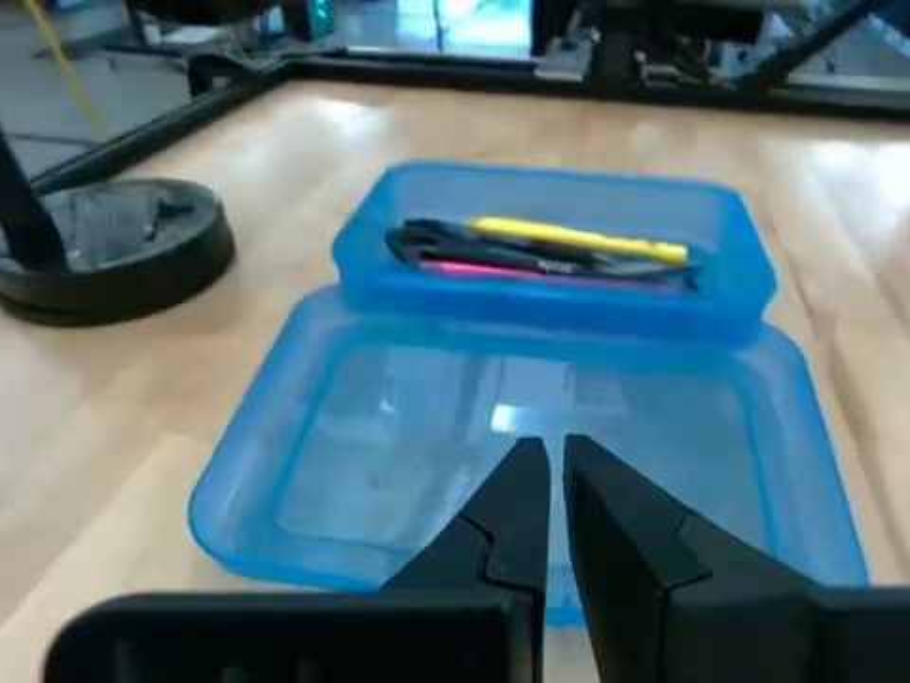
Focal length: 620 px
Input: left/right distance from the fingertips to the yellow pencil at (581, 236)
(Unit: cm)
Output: 4.1 centimetres right, approximately.
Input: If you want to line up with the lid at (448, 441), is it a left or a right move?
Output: Left, that's it.
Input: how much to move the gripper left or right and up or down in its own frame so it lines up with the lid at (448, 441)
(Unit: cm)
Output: You'd move 2.8 centimetres left and 6.9 centimetres down.
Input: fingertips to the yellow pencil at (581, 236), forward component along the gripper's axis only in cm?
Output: 25.6 centimetres.
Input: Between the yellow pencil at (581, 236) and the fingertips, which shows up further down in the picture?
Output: The fingertips are further down in the picture.
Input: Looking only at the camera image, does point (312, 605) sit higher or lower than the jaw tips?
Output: Point (312, 605) is lower in the camera image.
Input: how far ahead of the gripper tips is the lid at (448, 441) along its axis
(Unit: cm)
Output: Around 13.4 centimetres to go.
